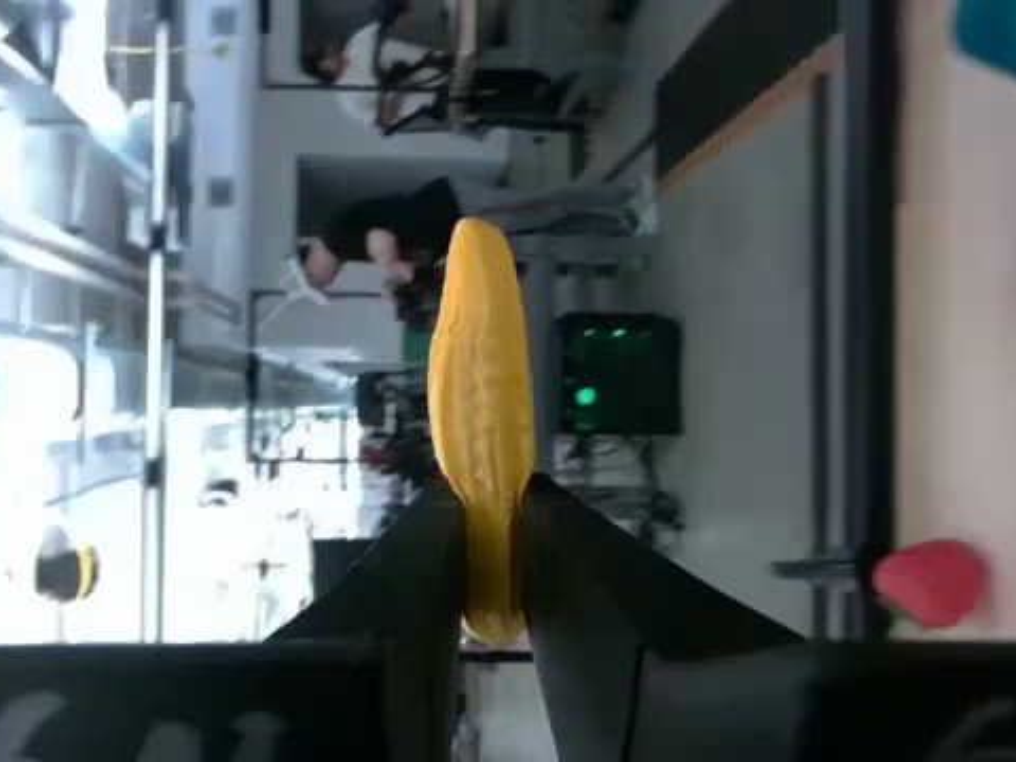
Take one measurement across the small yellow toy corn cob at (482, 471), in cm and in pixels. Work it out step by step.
Real size ≈ 6.5 cm
Edges: (471, 218), (491, 641)
Apparent size = sqrt((491 - 471)^2 + (641 - 218)^2) = 423 px
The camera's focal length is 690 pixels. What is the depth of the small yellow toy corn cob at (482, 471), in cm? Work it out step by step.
Distance from the camera = focal length * real size / apparent size = 690 * 6.5 / 423 = 10.6 cm
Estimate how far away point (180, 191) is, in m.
3.975
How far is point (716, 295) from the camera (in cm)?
249.8
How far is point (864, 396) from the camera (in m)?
0.388
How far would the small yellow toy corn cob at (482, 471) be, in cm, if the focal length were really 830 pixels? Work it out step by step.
Distance from the camera = focal length * real size / apparent size = 830 * 6.5 / 423 = 12.8 cm
